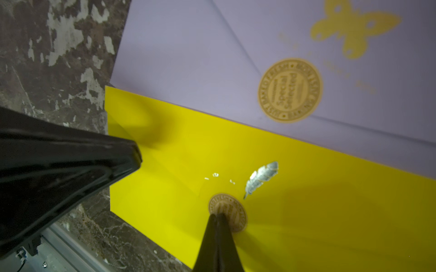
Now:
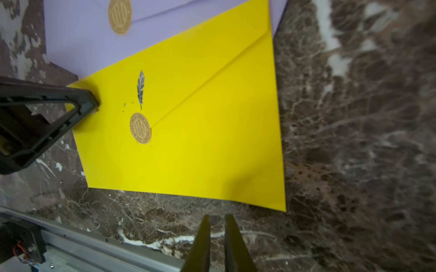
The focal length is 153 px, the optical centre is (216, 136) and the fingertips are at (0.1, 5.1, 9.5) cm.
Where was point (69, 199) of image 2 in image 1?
[89, 217]
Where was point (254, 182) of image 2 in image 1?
out of view
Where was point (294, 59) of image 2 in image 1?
out of view
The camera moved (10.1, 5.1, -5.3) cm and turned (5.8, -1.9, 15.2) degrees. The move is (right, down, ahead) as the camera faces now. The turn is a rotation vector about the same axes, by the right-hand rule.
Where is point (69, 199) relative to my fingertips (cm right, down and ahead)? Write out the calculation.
In image 1: (89, 217)
Lens distortion: small
With the camera's turn undone = (89, 217) rotated by (-5.8, 1.9, -15.2) degrees = (117, 268)
Disparity in y = 268 - 199 = 69 px
Pixels from centre = 268 - 136 = 132 px
Depth = (focal length * move down - pixels from centre * move ahead) / disparity = (153 * 5.1 - 132 * (-5.3)) / 69 = (780.3 - (-699.6)) / 69 = 1479.9 / 69 = 21.4 cm
Right of the camera: about -20.7 cm
Down from the camera: about 8.2 cm
Offset = (right, down, depth) - fingertips = (-20.7, 8.2, 21.4) - (0.1, 5.1, 9.5) = (-20.8, 3.1, 11.9) cm
If I closed now, would that point be between the fingertips? no
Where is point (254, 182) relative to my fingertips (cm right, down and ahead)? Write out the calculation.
In image 1: out of view, so can't triangulate
Estimated depth: about 10.2 cm
Right of the camera: about 2.6 cm
Down from the camera: about 2.9 cm
Offset = (right, down, depth) - fingertips = (2.6, 2.9, 10.2) - (0.1, 5.1, 9.5) = (2.5, -2.2, 0.7) cm
If I closed now, would that point be between the fingertips? no
